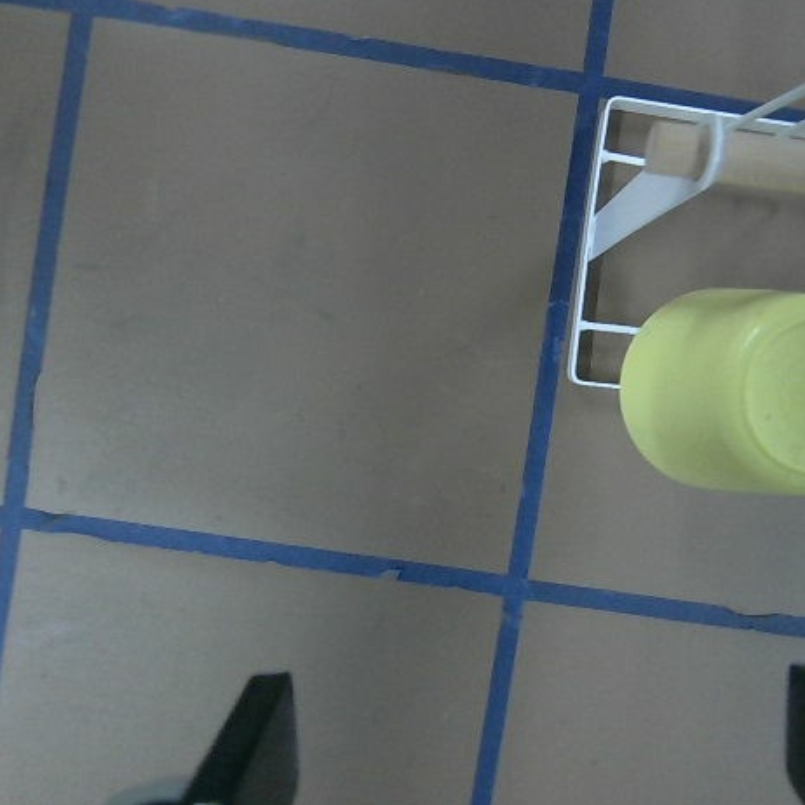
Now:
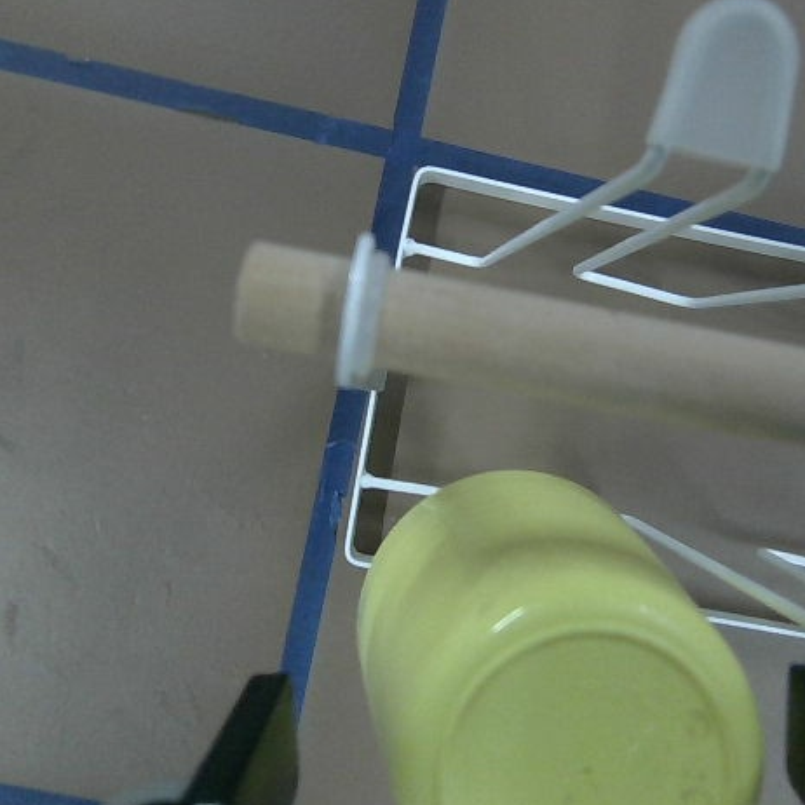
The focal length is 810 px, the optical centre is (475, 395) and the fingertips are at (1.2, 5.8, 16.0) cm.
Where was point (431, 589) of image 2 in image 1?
[710, 327]
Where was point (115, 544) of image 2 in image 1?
[406, 382]
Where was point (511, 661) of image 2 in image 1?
[772, 341]
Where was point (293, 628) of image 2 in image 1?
[532, 434]
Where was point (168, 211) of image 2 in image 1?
[427, 142]
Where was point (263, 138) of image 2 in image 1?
[491, 85]
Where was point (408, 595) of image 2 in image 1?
[690, 338]
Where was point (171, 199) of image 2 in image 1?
[429, 133]
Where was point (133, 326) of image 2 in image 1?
[407, 228]
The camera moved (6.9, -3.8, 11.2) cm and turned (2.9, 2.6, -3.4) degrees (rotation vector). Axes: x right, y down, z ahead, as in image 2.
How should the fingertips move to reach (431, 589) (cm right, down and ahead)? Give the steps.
Match in image 1: (710, 327)
Lens distortion: small
Corrected for the turn = (710, 327) rotated by (-2.9, -2.6, 3.4) degrees = (672, 381)
Shift in x = 672 - 431 = 241 px
Pixels from centre = 672 - 475 = 197 px
Depth = (focal length * move right - pixels from centre * move ahead) / shift = (810 * 6.9 - 197 * 11.2) / 241 = (5589 - 2206.4) / 241 = 3382.6 / 241 = 14.0 cm
Right of the camera = (x - centre x) * depth / focal length = (431 - 475) * 14.0 / 810 = -0.8 cm
Down from the camera = (y - centre y) * depth / focal length = (589 - 395) * 14.0 / 810 = 3.4 cm
From the fingertips = (right, down, depth) - fingertips = (-0.8, 3.4, 14.0) - (1.2, 5.8, 16.0) = (-2.0, -2.4, -2.0) cm
Between the fingers? no
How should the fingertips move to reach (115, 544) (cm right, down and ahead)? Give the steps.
Match in image 1: (406, 382)
Lens distortion: small
Corrected for the turn = (406, 382) rotated by (-2.9, -2.6, 3.4) degrees = (368, 418)
Shift in x = 368 - 115 = 253 px
Pixels from centre = 368 - 475 = -107 px
Depth = (focal length * move right - pixels from centre * move ahead) / shift = (810 * 6.9 - (-107) * 11.2) / 253 = (5589 - (-1198.4)) / 253 = 6787.4 / 253 = 26.8 cm
Right of the camera = (x - centre x) * depth / focal length = (115 - 475) * 26.8 / 810 = -11.9 cm
Down from the camera = (y - centre y) * depth / focal length = (544 - 395) * 26.8 / 810 = 4.9 cm
From the fingertips = (right, down, depth) - fingertips = (-11.9, 4.9, 26.8) - (1.2, 5.8, 16.0) = (-13.1, -0.9, 10.8) cm
Between the fingers? no
